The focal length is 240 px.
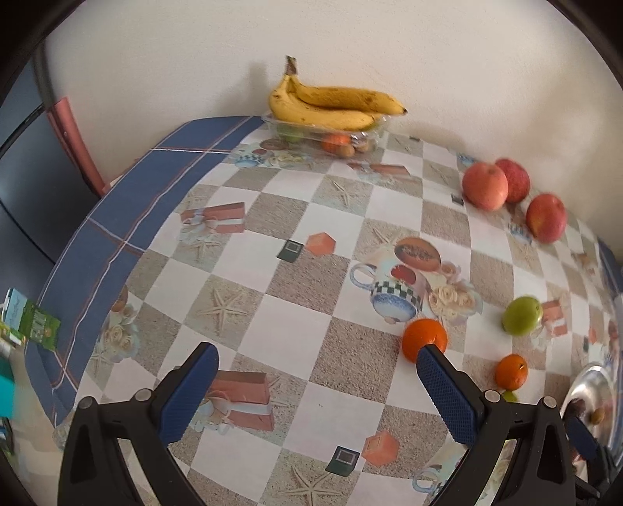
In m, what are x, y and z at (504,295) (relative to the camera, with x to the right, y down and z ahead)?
(0.215, 0.024, 0.209)

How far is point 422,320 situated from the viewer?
0.177m

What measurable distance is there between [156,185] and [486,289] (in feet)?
1.669

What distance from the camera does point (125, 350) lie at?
0.188 m

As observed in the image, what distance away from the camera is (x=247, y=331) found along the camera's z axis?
204 mm

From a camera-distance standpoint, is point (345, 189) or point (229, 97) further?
point (229, 97)

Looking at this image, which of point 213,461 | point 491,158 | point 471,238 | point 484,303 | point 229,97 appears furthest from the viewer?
point 229,97

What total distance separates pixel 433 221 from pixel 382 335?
0.512 ft

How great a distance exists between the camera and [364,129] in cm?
28.8

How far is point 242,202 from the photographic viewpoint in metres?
0.283

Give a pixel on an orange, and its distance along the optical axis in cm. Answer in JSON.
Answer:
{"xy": [423, 338], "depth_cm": 16.7}

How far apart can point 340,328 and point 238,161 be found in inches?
11.82

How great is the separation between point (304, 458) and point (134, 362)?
18.9 cm

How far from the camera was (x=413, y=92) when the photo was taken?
0.996 ft

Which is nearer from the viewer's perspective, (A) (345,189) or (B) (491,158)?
(A) (345,189)

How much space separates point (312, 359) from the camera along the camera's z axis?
19.1cm

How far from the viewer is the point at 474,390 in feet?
0.214

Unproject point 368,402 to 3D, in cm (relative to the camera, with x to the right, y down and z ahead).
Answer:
(4.3, 10.4, 17.1)
